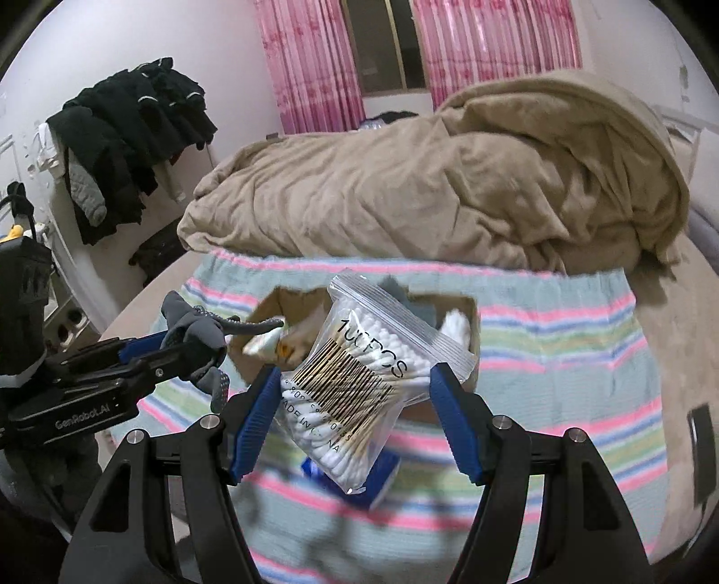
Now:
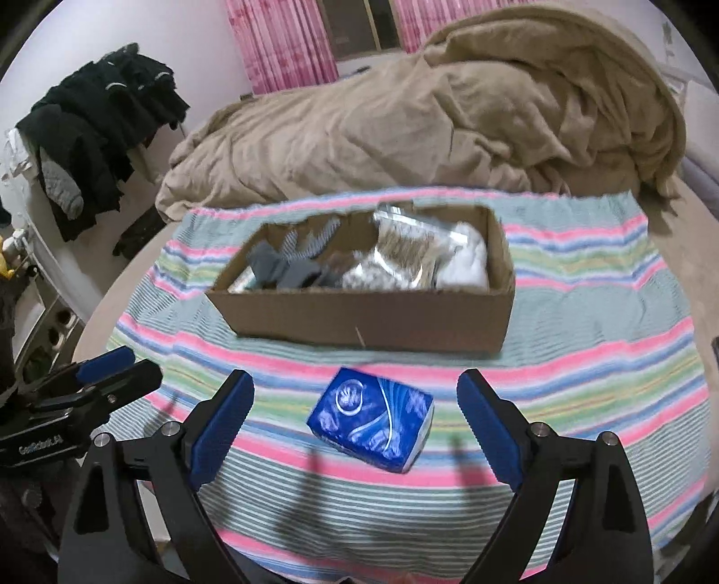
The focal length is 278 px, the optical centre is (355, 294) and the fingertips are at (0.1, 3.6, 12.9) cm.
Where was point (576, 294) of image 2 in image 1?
[548, 376]
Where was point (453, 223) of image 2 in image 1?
[441, 311]
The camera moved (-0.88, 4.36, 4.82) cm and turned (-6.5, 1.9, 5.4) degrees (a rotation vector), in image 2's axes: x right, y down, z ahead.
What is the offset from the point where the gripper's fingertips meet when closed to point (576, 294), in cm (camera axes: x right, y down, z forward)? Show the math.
Match in image 1: (548, 376)
Lens distortion: too large to triangulate
Depth: about 21.2 cm
Right of the camera: about 22.0 cm
Down from the camera: about 0.0 cm
Offset = (right, down, depth) - fingertips = (22.0, 0.0, 21.2) - (0.1, 3.6, 12.9) = (21.9, -3.6, 8.3) cm
Would the fingertips close on that exact spot? no
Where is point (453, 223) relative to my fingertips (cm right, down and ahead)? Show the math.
Match in image 1: (441, 311)
Lens distortion: too large to triangulate
Depth: about 24.4 cm
Right of the camera: about 9.2 cm
Down from the camera: about -6.7 cm
Offset = (right, down, depth) - fingertips = (9.2, -6.7, 24.4) - (0.1, 3.6, 12.9) = (9.1, -10.3, 11.5) cm
Would the fingertips close on that exact spot? no
